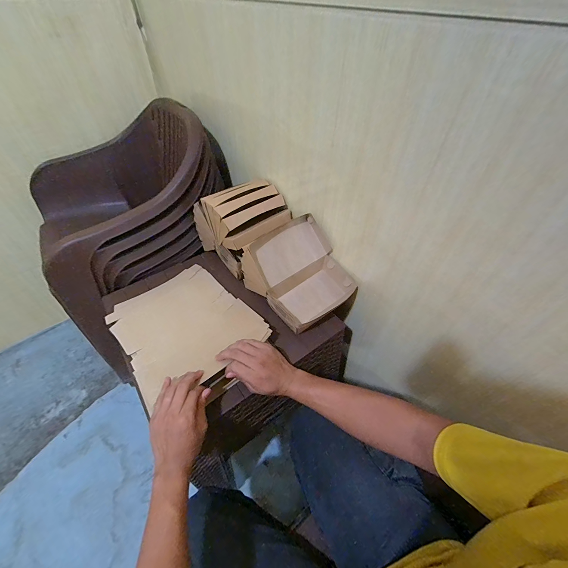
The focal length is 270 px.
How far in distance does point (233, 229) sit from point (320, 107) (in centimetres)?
30.5

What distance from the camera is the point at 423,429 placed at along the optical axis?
393mm

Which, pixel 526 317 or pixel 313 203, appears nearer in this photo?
pixel 526 317

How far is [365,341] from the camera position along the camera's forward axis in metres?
0.725

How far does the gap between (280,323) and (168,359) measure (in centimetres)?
25.0

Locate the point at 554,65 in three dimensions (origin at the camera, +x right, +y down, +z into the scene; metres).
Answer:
(0.261, -0.211, 0.265)

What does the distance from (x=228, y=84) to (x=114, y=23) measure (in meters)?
0.586

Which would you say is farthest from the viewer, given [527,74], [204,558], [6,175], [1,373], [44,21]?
[1,373]

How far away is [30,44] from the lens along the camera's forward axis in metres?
0.851

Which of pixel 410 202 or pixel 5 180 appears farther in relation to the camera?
pixel 5 180

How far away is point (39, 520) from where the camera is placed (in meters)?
0.878

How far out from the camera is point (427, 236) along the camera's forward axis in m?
0.448

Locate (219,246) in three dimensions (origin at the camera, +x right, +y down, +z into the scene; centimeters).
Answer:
(-17.0, -9.9, 72.0)

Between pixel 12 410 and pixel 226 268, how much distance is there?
1139mm

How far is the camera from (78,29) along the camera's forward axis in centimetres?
88.6

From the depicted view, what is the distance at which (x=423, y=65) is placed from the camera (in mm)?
346

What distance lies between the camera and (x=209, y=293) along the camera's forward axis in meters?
0.692

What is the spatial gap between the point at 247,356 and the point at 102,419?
93.7cm

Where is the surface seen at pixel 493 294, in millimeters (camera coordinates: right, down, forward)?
(315, 17, 412)

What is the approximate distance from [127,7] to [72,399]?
56.89 inches

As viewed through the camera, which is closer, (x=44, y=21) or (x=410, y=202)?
(x=410, y=202)

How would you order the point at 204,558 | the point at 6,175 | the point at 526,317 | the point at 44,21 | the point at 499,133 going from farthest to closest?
1. the point at 6,175
2. the point at 44,21
3. the point at 204,558
4. the point at 526,317
5. the point at 499,133

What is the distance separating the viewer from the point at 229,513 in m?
0.536
